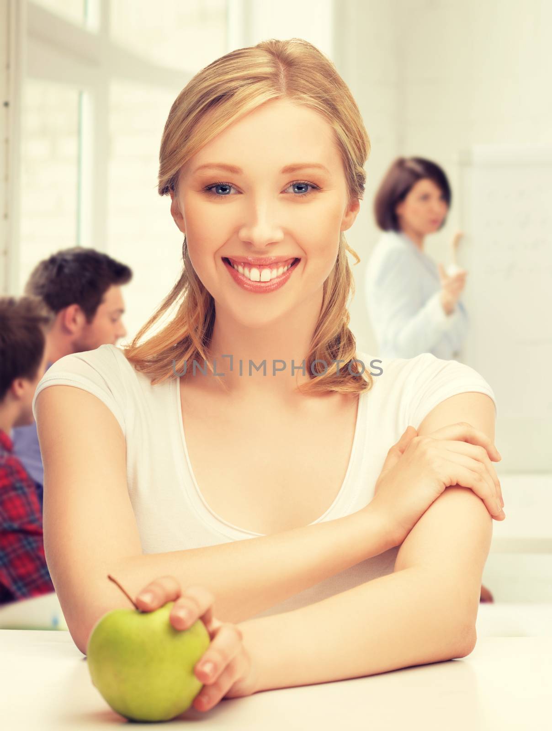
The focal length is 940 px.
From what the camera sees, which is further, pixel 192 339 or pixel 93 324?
pixel 93 324

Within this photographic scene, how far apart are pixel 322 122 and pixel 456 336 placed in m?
2.79

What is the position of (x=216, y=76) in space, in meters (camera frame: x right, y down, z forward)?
(-0.07, -0.33, 1.08)

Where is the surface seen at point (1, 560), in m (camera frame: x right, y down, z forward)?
(-0.64, 0.45, 2.19)

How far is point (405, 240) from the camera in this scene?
3754 millimetres

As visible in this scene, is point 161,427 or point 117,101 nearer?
point 161,427

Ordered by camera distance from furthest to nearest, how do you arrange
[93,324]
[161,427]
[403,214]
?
[403,214] → [93,324] → [161,427]

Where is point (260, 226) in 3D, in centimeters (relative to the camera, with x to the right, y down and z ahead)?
(-2, -15, 103)

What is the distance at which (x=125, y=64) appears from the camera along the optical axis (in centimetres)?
411

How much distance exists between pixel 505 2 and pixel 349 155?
333 cm

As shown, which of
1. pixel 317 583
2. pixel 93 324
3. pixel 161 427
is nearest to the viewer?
pixel 317 583

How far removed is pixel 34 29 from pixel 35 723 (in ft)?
11.5

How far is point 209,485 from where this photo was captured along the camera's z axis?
3.67ft

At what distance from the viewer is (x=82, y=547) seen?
94 centimetres

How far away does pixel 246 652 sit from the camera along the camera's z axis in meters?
0.74

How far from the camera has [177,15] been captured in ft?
14.1

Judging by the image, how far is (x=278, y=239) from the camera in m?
1.04

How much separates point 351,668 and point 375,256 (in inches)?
119

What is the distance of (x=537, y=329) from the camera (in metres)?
4.03

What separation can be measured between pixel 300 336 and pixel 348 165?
226 millimetres

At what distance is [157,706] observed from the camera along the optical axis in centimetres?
67

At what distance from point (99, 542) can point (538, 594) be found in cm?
268

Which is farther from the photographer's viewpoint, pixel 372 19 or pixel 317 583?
pixel 372 19
